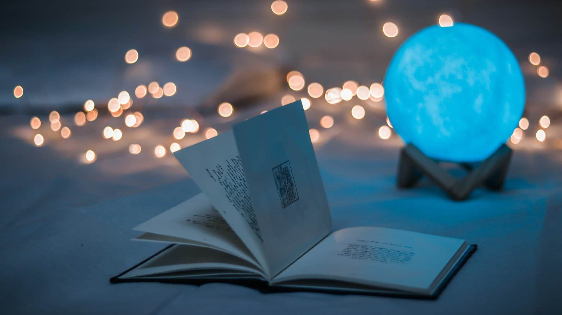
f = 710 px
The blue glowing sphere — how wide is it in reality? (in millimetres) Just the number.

137

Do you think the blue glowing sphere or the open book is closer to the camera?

open book

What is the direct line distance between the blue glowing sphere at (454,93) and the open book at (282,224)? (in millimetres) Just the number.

250

